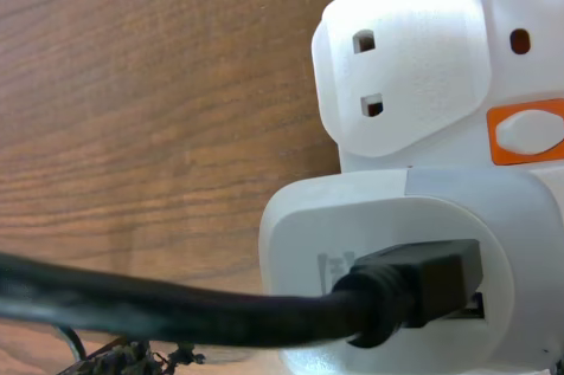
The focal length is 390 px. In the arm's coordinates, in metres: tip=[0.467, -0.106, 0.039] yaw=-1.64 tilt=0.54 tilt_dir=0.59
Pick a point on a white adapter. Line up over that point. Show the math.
White adapter: at (447, 89)
Where the gripper would land: (330, 352)
Gap right in the image ≈ 0.026 m
Gap up in the image ≈ 0.067 m
Image right, in the arm's axes = (cos(yaw), sin(yaw)) = (cos(-1.64), sin(-1.64)) = (-0.069, -0.998)
Image up, in the arm's axes = (-sin(yaw), cos(yaw)) = (0.998, -0.069)
Move = gap right * image right + gap up * image up = 0.026 * (-0.069, -0.998) + 0.067 * (0.998, -0.069) = (0.065, -0.031) m
Goal = tip + move = (0.467, -0.106) + (0.065, -0.031) = (0.532, -0.137) m
Distance to move = sqrt(0.065^2 + (-0.031)^2) = 0.072 m
Lined up already (within 0.02 m)? 0.072 >= 0.02, so no
